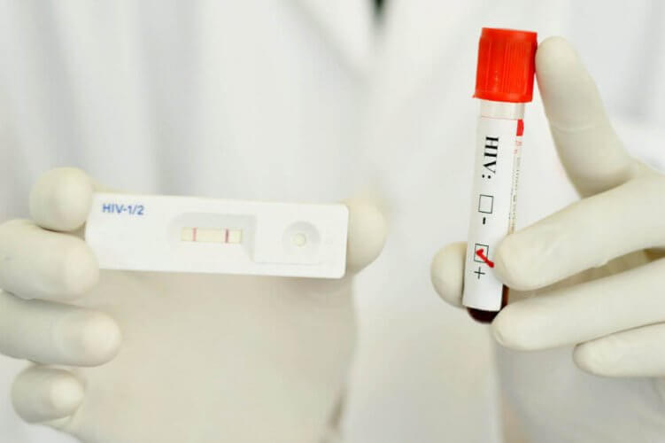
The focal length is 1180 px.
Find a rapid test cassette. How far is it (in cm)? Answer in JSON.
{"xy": [218, 236], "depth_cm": 32.4}
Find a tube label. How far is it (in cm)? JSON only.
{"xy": [491, 207], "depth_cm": 31.8}
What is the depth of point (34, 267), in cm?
31.5
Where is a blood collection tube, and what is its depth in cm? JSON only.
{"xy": [497, 160], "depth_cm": 31.4}
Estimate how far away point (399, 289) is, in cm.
40.7
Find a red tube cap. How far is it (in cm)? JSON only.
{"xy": [506, 65], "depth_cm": 31.1}
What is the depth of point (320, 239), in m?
0.325
